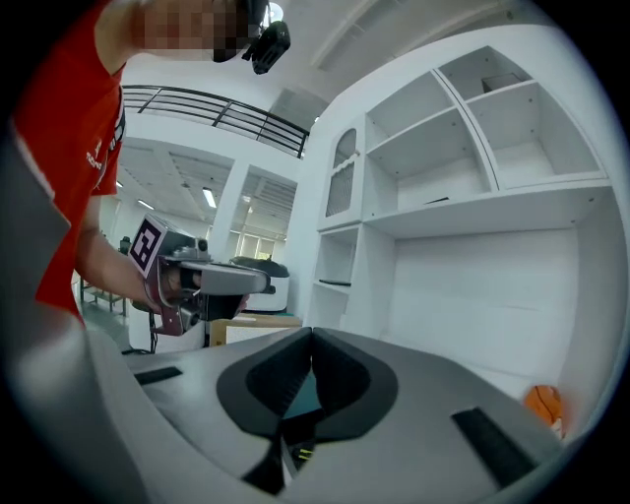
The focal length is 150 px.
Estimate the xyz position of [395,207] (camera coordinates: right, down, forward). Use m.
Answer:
(0.348, -0.196, 0.599)

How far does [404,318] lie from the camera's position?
19.69 inches

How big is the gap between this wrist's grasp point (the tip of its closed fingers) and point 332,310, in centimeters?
68.6

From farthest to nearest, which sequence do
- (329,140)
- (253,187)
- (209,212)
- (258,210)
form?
(209,212) > (258,210) > (253,187) > (329,140)

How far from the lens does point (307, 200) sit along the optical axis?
158.6 centimetres

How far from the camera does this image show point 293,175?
2035 millimetres

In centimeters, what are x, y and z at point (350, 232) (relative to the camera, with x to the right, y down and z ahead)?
(13.8, -7.5, 58.5)

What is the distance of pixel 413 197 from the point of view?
55.0cm

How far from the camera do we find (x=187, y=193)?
301.9 cm

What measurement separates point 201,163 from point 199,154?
65.1 cm

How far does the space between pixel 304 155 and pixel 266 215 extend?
7.806 feet

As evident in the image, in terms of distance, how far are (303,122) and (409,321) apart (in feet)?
13.10

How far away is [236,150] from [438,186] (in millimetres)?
2200

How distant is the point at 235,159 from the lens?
1.61 m

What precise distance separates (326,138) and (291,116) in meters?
2.12

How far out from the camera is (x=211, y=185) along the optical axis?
8.542ft

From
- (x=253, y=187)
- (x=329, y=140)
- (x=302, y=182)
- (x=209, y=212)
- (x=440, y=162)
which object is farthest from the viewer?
(x=209, y=212)

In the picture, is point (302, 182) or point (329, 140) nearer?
point (329, 140)

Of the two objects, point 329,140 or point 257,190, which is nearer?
point 329,140

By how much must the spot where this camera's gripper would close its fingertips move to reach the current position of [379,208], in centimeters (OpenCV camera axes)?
(25.3, -22.2, 43.5)

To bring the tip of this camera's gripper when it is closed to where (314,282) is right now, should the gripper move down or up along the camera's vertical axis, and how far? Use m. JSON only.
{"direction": "down", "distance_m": 0.089}

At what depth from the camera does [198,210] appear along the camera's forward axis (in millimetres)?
4139

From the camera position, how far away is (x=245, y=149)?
165.6 cm

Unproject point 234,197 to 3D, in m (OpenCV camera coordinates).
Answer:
(-1.004, -0.664, 1.633)

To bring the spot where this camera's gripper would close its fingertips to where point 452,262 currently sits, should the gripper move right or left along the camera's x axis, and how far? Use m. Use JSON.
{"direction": "right", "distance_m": 0.459}

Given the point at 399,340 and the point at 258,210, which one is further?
the point at 258,210

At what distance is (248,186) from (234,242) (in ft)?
14.07
